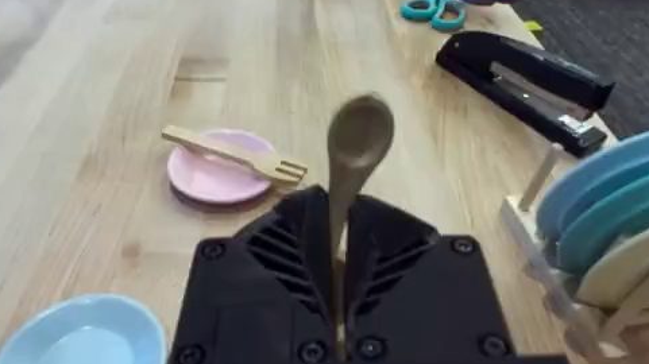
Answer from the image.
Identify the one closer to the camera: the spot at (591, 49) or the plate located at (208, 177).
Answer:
the plate located at (208, 177)
